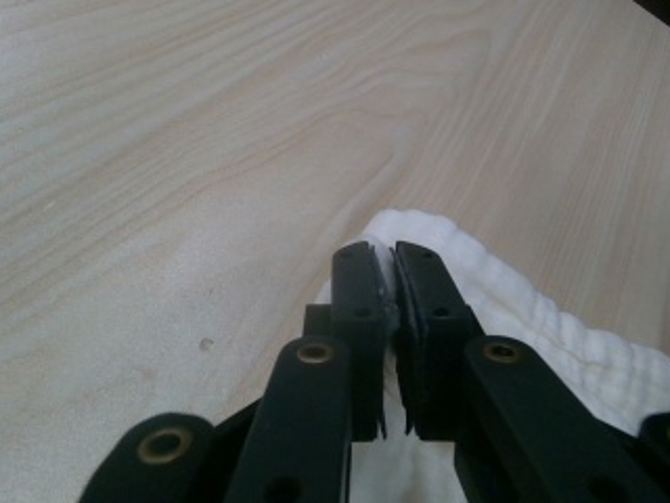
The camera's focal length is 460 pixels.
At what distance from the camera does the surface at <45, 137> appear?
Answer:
Depth: 0.129 metres.
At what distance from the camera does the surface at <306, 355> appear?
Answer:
Depth: 0.072 metres.
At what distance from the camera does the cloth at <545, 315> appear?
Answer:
Depth: 0.145 metres.
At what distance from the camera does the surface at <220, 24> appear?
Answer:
Depth: 0.178 metres.
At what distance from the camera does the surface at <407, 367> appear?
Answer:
Depth: 0.084 metres.
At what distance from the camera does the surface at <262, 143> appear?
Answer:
Depth: 0.154 metres.
